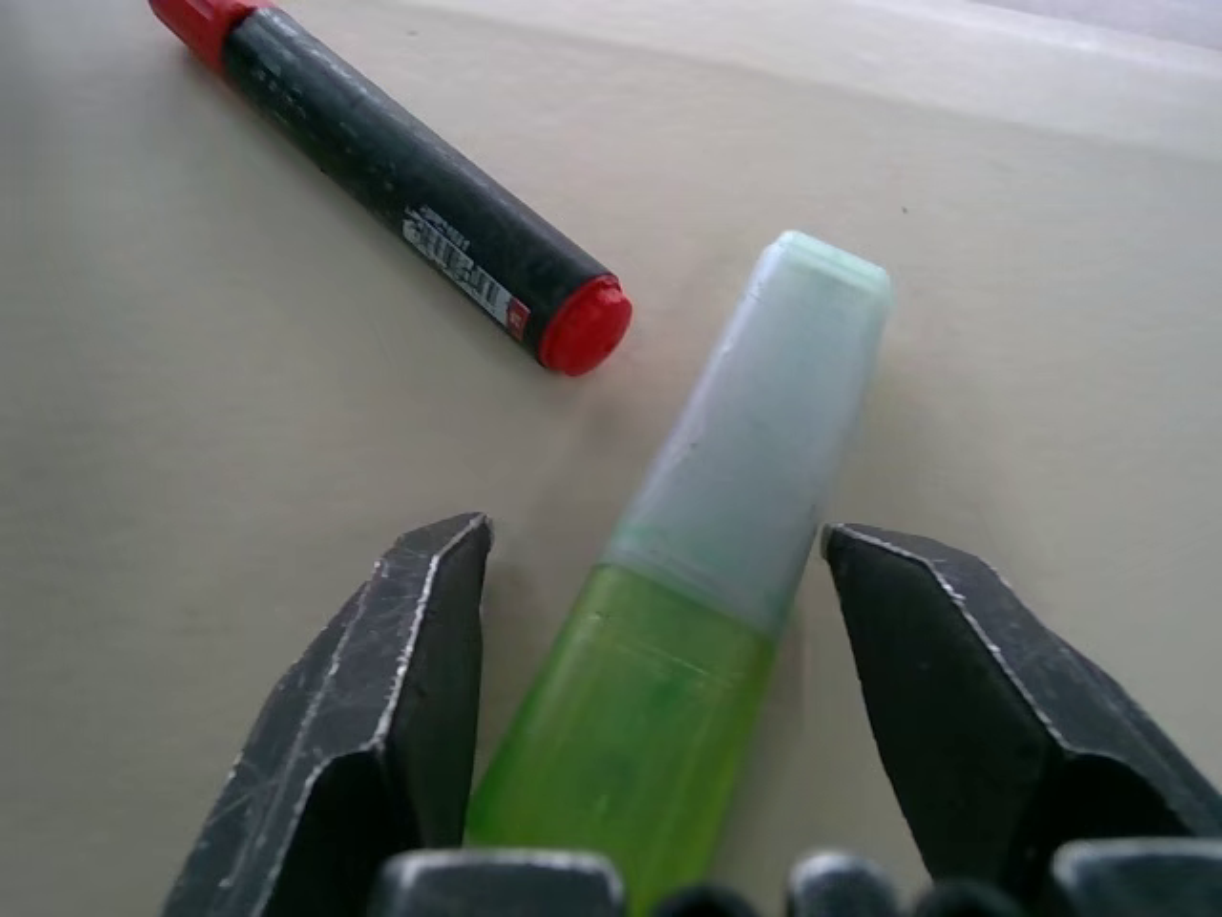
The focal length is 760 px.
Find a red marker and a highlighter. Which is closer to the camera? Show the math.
Red marker: pixel (400, 180), depth ≈ 12.2 cm
Highlighter: pixel (695, 629), depth ≈ 9.2 cm
Compare the depths: 9.2 < 12.2
Answer: highlighter
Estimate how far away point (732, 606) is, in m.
0.094
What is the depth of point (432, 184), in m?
0.121
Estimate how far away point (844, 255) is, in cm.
12.8
